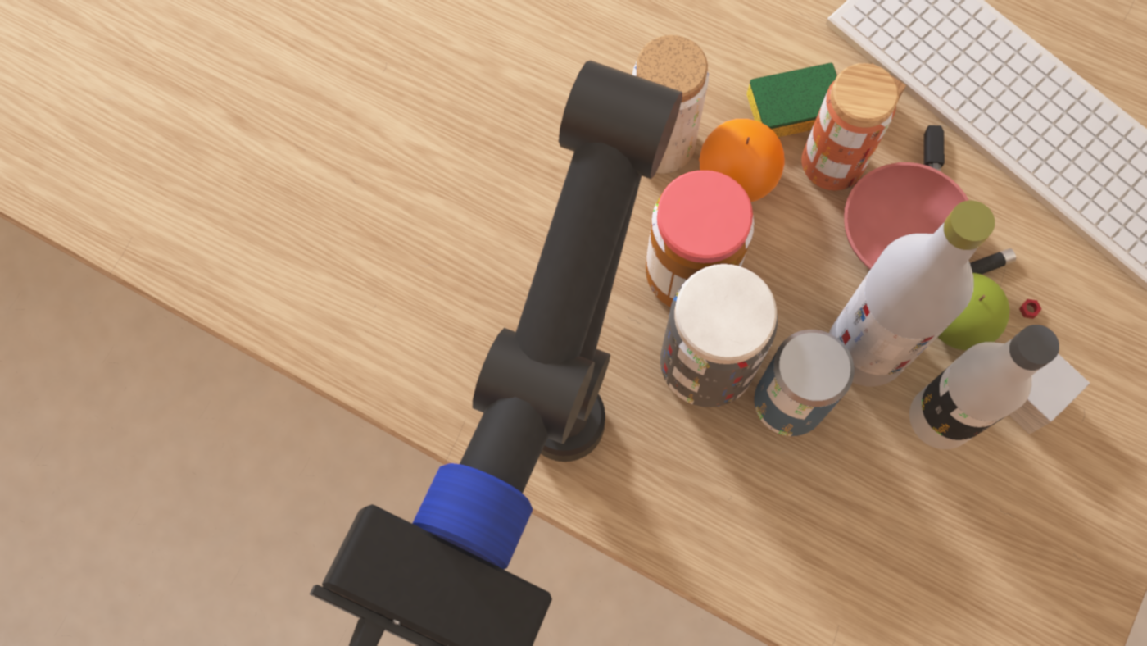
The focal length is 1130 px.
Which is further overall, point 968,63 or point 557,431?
point 968,63

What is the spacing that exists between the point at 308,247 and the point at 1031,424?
2.269ft

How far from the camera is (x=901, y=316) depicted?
2.849 feet

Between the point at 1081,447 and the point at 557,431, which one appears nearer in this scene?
the point at 557,431

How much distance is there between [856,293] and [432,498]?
1.483 ft

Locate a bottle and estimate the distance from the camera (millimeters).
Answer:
(981,388), 880 millimeters

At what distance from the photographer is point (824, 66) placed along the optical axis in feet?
3.656

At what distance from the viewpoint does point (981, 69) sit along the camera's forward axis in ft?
3.691

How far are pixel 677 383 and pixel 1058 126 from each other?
0.466 meters

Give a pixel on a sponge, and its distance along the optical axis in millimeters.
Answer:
(791, 97), 1104 millimeters

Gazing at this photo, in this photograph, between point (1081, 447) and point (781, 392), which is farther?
point (1081, 447)

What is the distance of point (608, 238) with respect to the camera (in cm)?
68.8

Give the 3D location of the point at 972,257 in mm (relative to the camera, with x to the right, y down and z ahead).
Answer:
(382, -62, 1082)

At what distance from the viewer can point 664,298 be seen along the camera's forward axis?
3.457 feet

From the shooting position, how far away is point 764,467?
1022 mm

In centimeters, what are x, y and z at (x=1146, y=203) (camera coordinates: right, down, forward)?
(55.0, -11.4, 108.2)

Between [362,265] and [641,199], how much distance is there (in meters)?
0.278

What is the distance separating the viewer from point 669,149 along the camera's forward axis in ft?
3.470

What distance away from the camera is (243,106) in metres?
1.140
